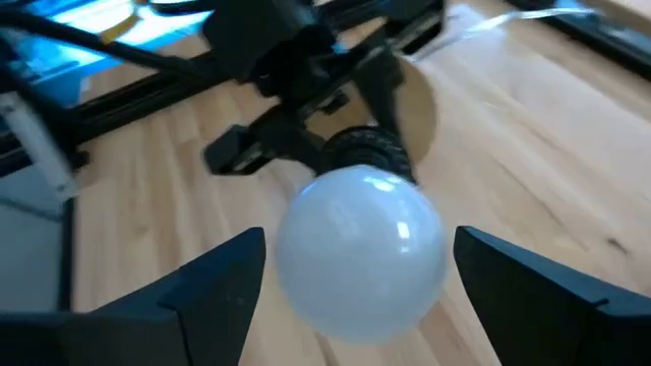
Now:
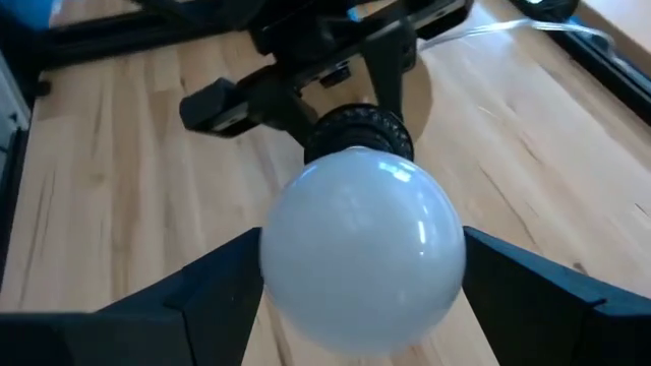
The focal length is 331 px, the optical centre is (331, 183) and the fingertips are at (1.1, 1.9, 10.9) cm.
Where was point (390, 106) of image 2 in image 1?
[385, 122]
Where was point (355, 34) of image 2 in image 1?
[346, 63]
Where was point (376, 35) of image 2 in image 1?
[362, 62]
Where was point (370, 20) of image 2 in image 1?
[356, 50]
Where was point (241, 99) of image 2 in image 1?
[254, 139]
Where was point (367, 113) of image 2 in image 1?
[362, 134]
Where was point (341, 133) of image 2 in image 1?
[342, 155]
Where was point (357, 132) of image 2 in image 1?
[356, 152]
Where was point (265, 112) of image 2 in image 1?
[277, 147]
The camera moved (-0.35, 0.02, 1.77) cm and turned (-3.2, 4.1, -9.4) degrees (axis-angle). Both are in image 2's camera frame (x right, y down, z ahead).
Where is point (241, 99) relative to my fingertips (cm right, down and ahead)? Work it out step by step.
In image 1: (254, 139)
Lens distortion: small
Without the rotation = (254, 139) rotated by (3.2, -4.1, 9.4) degrees = (238, 105)
Disparity in y = 105 - 99 = 6 px, too small to triangulate
Depth by eye ~ 19.8 cm
Right of the camera = (x - centre x) * depth / focal length = (241 - 331) * 19.8 / 331 = -5.4 cm
Down from the camera = (y - centre y) * depth / focal length = (99 - 183) * 19.8 / 331 = -5.0 cm
Offset = (right, down, depth) - fingertips = (-5.4, -5.0, 19.8) - (1.1, 1.9, 10.9) = (-6.5, -6.9, 8.9) cm
Would closing now pinch that exact spot? no
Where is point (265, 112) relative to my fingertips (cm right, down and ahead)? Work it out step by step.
In image 1: (277, 147)
Lens distortion: small
Without the rotation = (277, 147) rotated by (3.2, -4.1, 9.4) degrees = (260, 117)
Disparity in x = 260 - 265 = -5 px, too small to triangulate
Depth by eye ~ 19.2 cm
Right of the camera = (x - centre x) * depth / focal length = (265 - 331) * 19.2 / 331 = -3.8 cm
Down from the camera = (y - centre y) * depth / focal length = (112 - 183) * 19.2 / 331 = -4.1 cm
Offset = (right, down, depth) - fingertips = (-3.8, -4.1, 19.2) - (1.1, 1.9, 10.9) = (-4.9, -6.0, 8.3) cm
Would closing now pinch that exact spot? no
